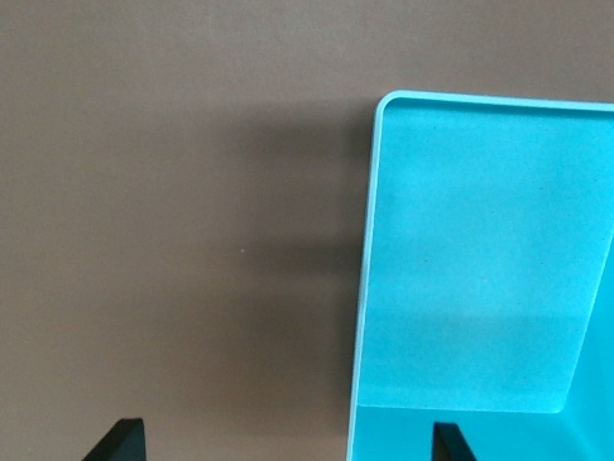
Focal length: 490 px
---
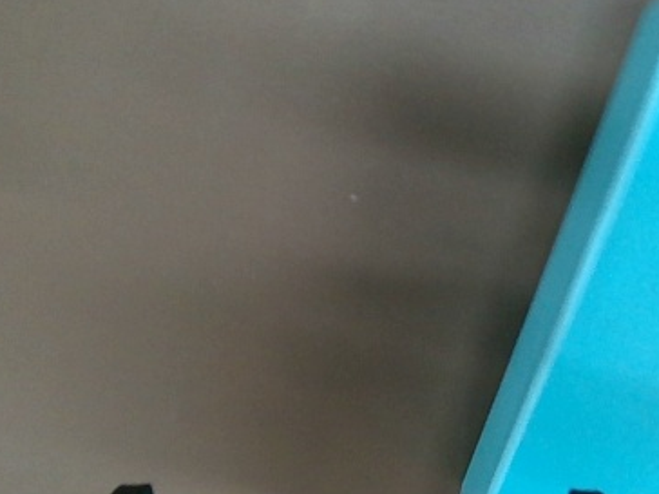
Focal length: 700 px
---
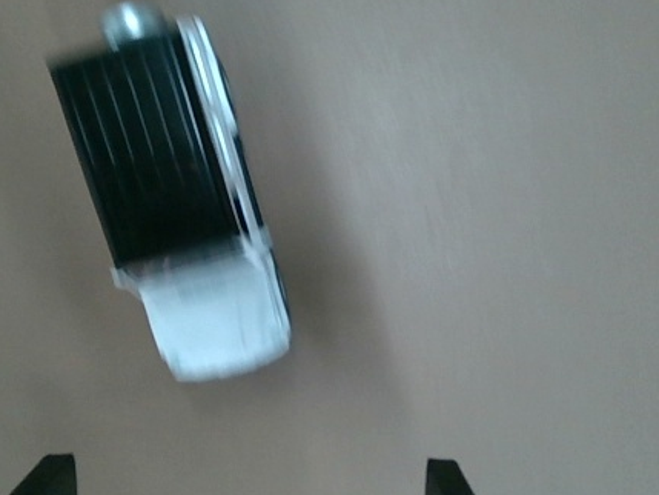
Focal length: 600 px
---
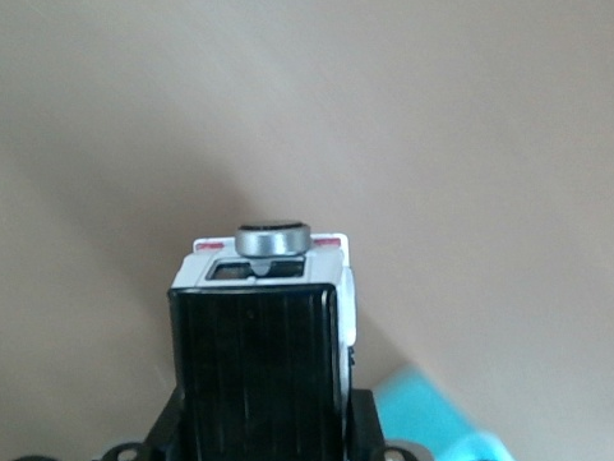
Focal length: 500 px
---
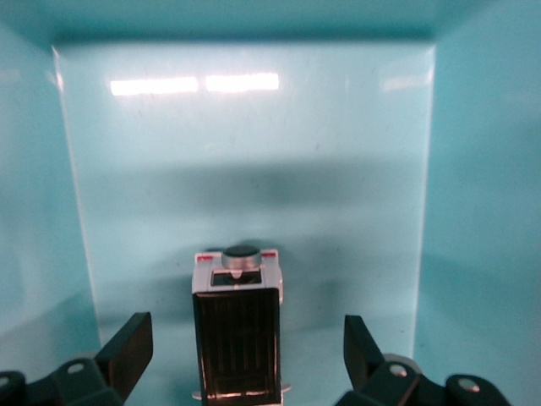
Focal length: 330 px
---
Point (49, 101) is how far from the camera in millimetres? approx. 171 mm
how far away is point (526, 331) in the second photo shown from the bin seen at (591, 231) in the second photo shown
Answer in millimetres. approx. 107 mm
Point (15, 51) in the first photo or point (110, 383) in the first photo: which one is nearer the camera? point (15, 51) in the first photo
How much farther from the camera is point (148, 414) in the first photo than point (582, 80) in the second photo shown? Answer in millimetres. 178 mm
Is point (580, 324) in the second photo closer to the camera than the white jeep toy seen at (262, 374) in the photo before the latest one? nope
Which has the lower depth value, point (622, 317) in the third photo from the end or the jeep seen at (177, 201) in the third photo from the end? the jeep seen at (177, 201) in the third photo from the end
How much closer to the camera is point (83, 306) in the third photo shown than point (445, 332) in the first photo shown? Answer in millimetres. 215 mm
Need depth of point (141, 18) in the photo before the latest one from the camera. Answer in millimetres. approx. 278 mm
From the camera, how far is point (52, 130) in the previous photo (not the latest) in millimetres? approx. 283 mm
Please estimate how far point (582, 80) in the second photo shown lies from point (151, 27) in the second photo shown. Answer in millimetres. approx. 212 mm
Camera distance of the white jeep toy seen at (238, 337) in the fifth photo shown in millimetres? approx. 162 mm
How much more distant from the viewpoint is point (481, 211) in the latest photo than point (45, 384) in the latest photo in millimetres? approx. 65 mm
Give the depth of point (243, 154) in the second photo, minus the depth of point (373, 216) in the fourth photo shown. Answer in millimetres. 51 mm
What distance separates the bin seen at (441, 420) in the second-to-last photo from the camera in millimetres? approx. 282 mm
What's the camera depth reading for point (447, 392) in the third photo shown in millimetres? approx. 257 mm
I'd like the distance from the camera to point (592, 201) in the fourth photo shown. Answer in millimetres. approx. 341 mm
